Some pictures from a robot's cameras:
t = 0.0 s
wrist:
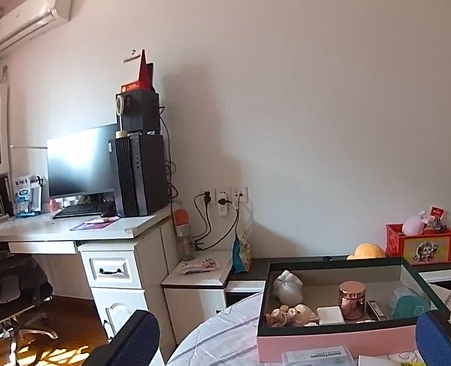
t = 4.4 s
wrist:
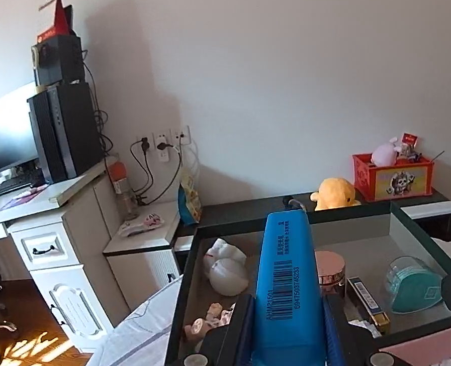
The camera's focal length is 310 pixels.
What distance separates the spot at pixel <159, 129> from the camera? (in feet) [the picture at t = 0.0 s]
Estimated at 5.1 feet.
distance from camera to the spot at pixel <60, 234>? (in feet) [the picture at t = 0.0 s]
Roughly 4.1 feet.
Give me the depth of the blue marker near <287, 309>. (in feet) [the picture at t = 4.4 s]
0.3 feet, roughly.
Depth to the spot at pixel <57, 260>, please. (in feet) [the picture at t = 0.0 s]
That's 6.3 feet.
